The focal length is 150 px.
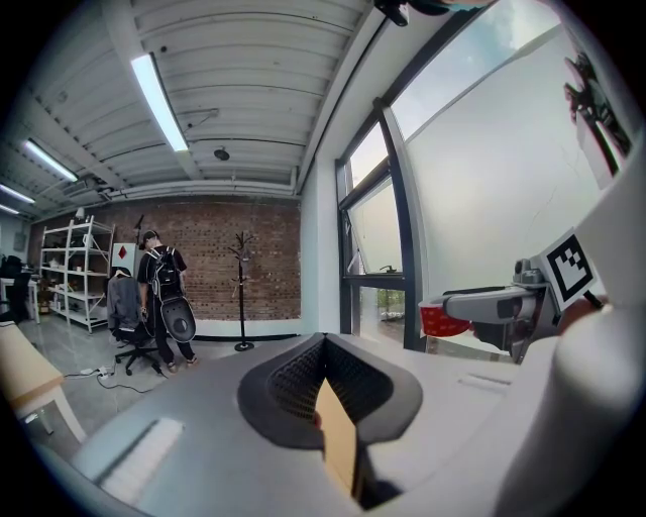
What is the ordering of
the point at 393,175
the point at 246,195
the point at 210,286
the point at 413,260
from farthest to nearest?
the point at 246,195
the point at 210,286
the point at 393,175
the point at 413,260

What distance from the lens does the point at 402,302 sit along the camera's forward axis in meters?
1.101

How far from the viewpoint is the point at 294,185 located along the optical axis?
2336 mm

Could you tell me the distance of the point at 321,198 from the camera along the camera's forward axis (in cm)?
167.7

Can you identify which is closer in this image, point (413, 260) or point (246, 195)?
point (413, 260)

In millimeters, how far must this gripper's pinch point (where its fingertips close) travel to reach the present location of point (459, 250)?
825

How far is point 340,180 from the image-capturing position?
5.784ft

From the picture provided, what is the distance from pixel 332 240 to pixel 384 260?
61.0 centimetres

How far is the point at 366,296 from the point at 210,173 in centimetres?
322.4

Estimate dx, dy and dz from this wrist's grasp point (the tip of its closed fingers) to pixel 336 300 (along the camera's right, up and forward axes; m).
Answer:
(0.135, -0.386, 1.499)

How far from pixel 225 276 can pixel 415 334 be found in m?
2.620

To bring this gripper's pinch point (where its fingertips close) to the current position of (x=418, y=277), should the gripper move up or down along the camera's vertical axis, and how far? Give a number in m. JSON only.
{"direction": "down", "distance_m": 0.042}

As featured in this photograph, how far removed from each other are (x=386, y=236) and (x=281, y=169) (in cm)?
215.4

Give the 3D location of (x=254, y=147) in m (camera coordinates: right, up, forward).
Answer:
(-0.984, 1.610, 1.795)

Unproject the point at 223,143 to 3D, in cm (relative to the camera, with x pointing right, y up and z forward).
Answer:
(-139.4, 162.3, 159.9)

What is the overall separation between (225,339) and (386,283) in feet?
8.511

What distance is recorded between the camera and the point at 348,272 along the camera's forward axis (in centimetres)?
163.3

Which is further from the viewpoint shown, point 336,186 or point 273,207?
point 273,207

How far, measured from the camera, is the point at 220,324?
212.9cm

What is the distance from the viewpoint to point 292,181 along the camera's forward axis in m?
2.334

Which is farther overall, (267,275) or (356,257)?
(267,275)

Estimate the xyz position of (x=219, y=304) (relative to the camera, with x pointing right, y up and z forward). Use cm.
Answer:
(-170.7, -73.7, 217.7)

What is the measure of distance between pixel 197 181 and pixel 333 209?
2.187 meters

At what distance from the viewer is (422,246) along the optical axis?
784mm

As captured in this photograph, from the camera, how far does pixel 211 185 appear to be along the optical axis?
195.5 centimetres

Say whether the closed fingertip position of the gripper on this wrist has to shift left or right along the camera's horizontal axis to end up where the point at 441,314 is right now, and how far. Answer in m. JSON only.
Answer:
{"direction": "right", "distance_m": 0.137}

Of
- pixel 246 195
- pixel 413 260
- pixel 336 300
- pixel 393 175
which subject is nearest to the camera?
pixel 413 260
